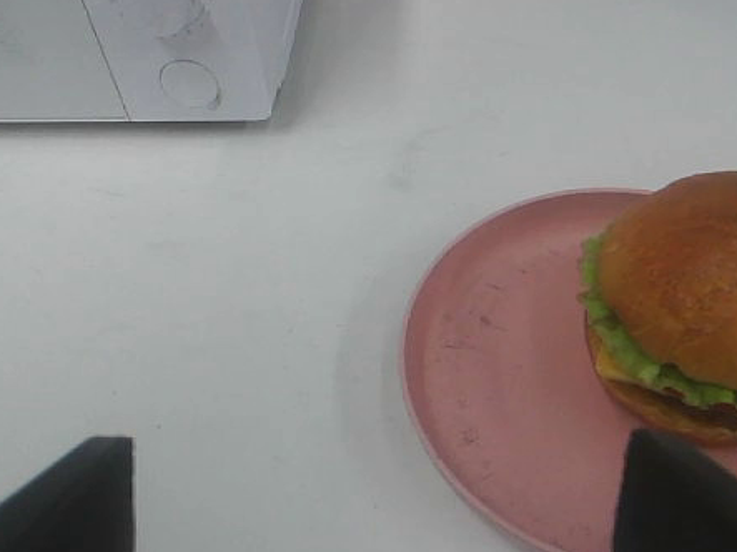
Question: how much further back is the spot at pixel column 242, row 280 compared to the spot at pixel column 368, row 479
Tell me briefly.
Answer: Close to 8.3 centimeters.

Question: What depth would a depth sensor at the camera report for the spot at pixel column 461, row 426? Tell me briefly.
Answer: 39.0 centimeters from the camera.

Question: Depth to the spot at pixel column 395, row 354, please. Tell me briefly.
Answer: Roughly 42.2 centimeters.

